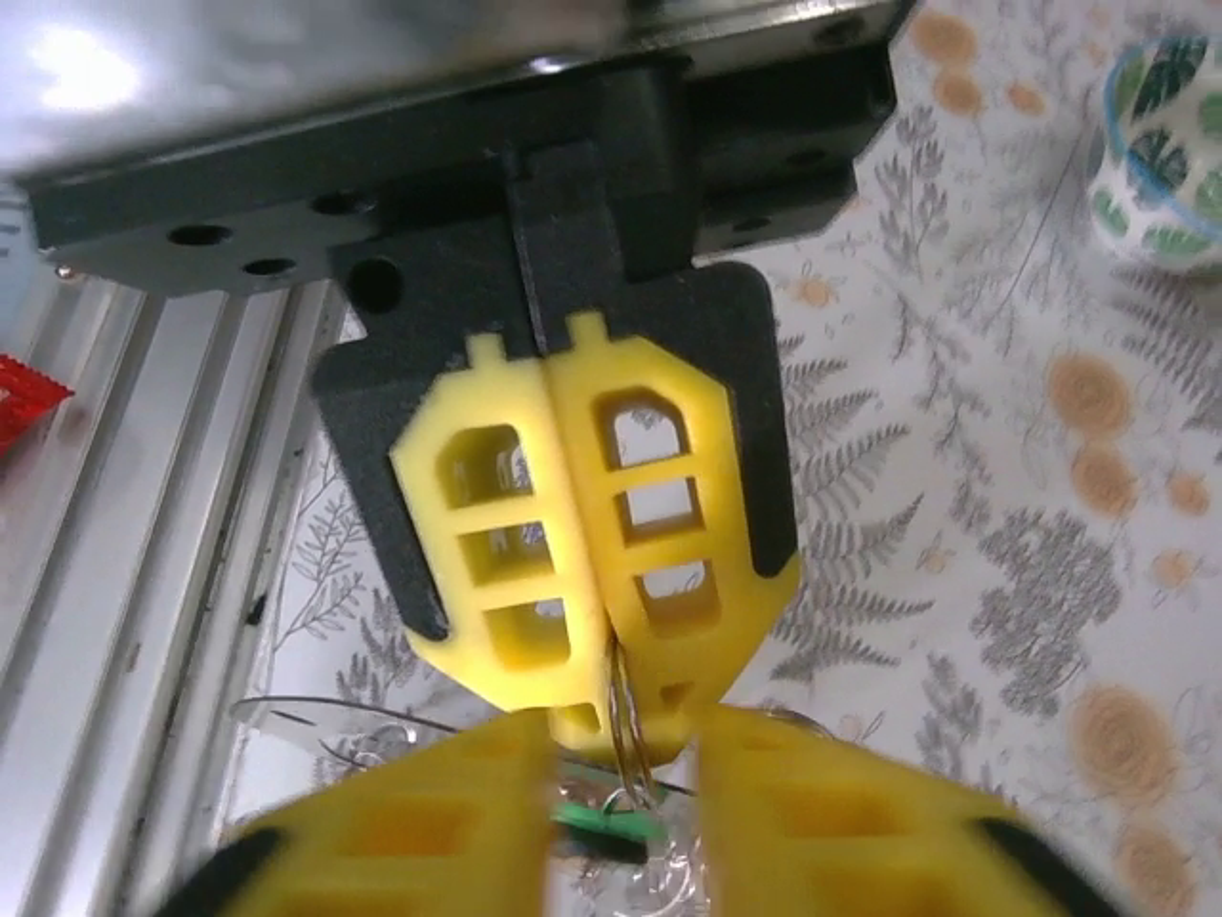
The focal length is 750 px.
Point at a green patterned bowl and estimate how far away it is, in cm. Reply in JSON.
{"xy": [1156, 186], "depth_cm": 30.4}
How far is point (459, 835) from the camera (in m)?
0.071
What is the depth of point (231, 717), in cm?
24.2
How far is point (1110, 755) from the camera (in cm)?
27.0
